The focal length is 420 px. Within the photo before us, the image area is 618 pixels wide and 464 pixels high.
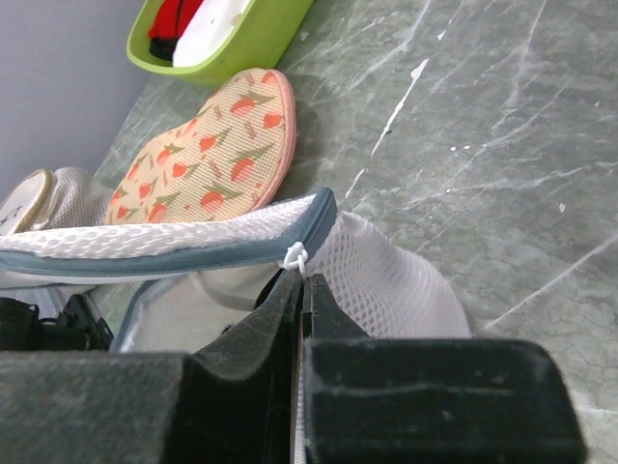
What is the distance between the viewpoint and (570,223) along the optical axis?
0.259m

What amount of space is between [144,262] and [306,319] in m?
0.068

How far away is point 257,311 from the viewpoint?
10.3 cm

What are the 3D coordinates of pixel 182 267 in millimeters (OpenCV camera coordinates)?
(-42, 12, 143)

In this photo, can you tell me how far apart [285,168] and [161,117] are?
0.338 meters

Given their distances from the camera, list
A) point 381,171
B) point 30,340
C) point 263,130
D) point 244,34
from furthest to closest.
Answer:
point 30,340
point 244,34
point 263,130
point 381,171

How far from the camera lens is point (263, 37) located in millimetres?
455

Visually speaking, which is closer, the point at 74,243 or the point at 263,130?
the point at 74,243

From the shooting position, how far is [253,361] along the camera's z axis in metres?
0.071

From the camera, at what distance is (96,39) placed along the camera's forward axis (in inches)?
25.74

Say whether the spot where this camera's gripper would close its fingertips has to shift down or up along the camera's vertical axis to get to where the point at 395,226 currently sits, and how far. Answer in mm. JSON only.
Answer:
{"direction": "up", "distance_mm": 22}

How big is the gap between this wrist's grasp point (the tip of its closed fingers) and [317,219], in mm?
26

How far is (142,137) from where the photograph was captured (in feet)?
2.147

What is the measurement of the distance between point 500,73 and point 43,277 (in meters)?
0.329

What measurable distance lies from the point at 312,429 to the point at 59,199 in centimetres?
61.2

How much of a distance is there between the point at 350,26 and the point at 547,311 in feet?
1.136

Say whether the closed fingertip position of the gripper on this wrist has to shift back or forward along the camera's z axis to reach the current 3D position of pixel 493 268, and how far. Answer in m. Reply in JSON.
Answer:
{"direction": "forward", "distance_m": 0.130}

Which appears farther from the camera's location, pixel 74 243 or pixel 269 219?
pixel 269 219

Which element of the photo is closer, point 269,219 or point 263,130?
point 269,219

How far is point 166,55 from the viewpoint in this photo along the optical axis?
0.588 m

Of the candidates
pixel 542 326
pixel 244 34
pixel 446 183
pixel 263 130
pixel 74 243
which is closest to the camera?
pixel 74 243

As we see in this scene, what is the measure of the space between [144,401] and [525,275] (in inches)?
11.00

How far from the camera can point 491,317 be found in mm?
270

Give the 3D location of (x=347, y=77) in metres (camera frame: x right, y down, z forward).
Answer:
(0.039, -0.156, 0.423)

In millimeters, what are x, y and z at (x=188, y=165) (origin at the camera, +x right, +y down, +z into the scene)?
(-126, -69, 442)

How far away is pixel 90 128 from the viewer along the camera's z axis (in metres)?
0.698

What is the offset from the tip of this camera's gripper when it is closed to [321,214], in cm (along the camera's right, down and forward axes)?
(0.6, -2.5, 1.5)
